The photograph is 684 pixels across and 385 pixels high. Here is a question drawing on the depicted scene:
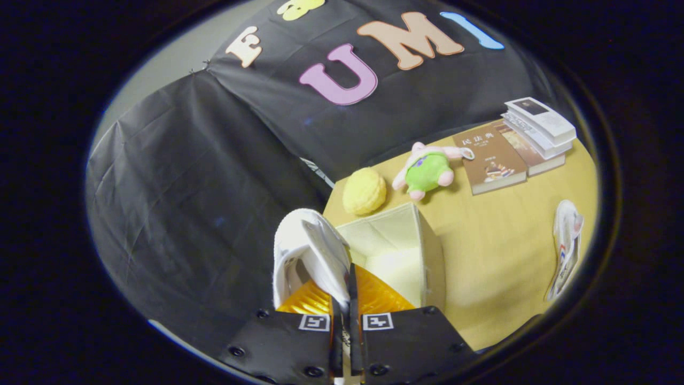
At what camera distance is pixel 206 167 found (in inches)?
22.98

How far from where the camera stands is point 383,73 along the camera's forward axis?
55.7 centimetres

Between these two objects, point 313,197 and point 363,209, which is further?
point 313,197

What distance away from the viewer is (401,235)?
331mm

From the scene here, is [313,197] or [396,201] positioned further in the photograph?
[313,197]

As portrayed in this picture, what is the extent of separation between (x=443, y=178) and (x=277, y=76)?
0.95 metres

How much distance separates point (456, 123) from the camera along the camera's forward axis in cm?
63.0

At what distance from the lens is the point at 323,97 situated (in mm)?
721

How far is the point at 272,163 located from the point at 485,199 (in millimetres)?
940

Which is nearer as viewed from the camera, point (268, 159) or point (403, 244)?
point (403, 244)

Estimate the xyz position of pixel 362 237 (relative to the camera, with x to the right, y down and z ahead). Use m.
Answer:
(0.034, 0.092, 0.362)

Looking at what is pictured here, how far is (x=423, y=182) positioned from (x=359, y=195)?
203 millimetres

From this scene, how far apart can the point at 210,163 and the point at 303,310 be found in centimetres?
83.0

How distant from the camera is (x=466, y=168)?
0.39 meters

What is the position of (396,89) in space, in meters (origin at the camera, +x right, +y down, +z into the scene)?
(0.220, -0.552, 0.605)

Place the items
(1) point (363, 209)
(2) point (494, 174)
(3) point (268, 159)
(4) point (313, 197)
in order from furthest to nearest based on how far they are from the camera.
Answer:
(4) point (313, 197) → (3) point (268, 159) → (1) point (363, 209) → (2) point (494, 174)

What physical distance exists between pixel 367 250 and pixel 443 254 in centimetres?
18.0

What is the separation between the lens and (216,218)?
0.57 meters

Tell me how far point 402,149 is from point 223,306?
116.7 cm

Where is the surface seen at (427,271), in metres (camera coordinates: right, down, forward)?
(0.102, 0.104, 0.186)

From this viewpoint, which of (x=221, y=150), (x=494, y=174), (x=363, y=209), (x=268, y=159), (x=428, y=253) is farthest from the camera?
(x=268, y=159)

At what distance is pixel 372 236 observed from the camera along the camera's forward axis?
35.2cm

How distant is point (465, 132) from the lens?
49.0cm
